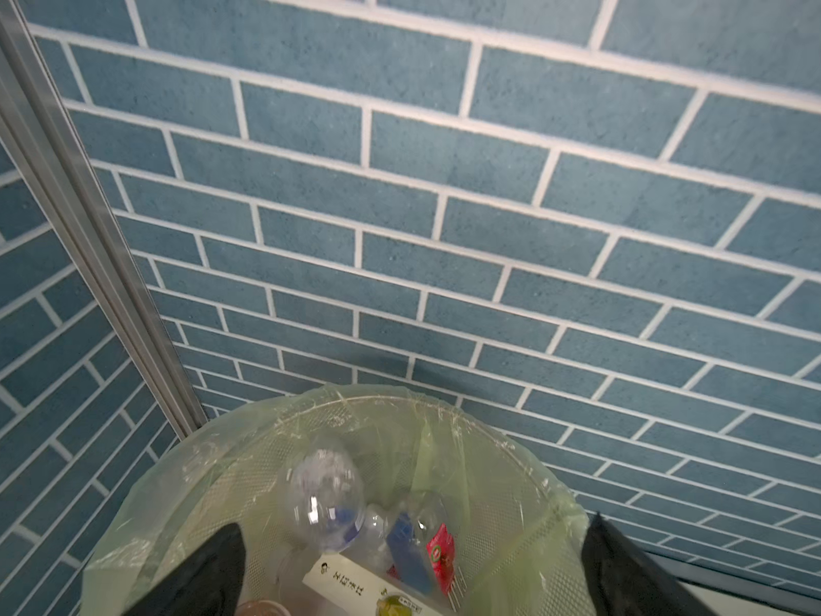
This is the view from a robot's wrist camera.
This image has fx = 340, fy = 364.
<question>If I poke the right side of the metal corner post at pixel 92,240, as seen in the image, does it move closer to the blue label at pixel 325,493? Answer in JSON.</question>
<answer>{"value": "no"}</answer>
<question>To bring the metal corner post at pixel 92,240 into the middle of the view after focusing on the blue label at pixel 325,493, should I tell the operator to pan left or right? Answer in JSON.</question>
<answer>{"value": "left"}</answer>
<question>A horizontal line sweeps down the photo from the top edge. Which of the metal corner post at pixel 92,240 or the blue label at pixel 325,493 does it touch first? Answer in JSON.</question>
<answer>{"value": "the metal corner post"}</answer>
